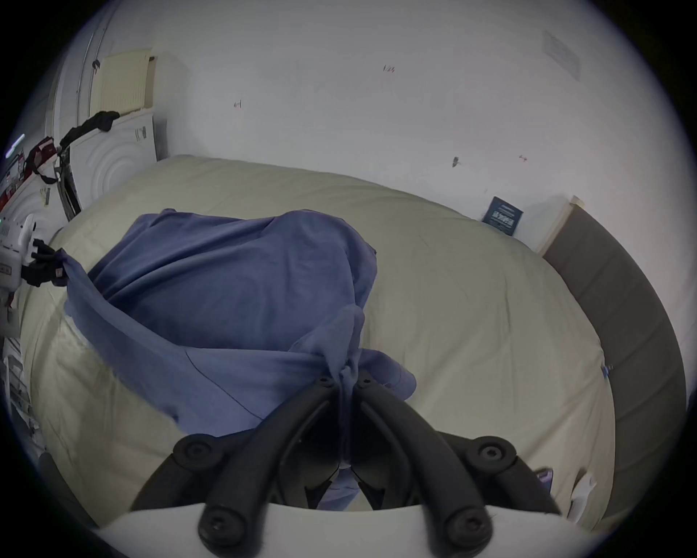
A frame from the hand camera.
(1) how far away is the point at (x=235, y=175) from the camera in this shot
In millimetres, please. Format: JSON
Solution: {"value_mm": 583}
(2) how far away is the cloth at (x=234, y=287) from the camera in this shot
In millimetres, please. Format: JSON
Solution: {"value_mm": 260}
(3) how far away is the point at (x=296, y=254) from the camera in this shot
In millimetres, please. Format: JSON
Solution: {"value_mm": 305}
